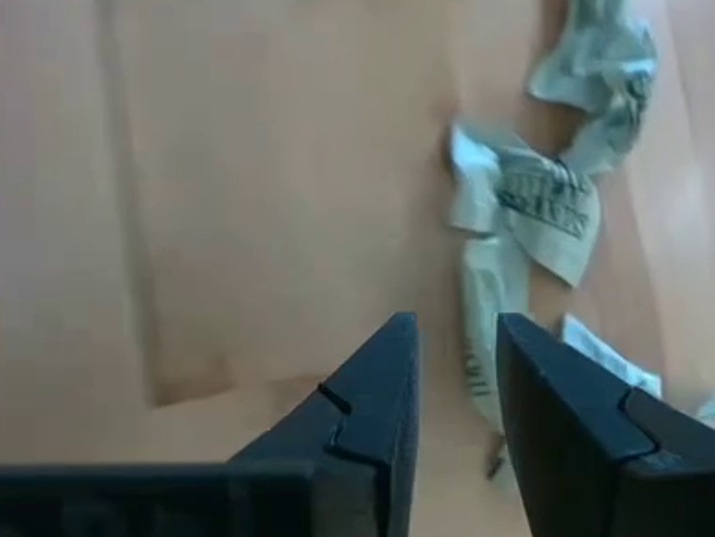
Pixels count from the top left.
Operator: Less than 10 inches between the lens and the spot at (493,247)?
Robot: yep
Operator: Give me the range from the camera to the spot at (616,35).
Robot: 6.4 inches
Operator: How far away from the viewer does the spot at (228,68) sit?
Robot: 5.6 inches
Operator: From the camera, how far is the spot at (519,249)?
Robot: 6.2 inches
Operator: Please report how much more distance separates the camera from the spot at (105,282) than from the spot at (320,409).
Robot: 2.3 inches
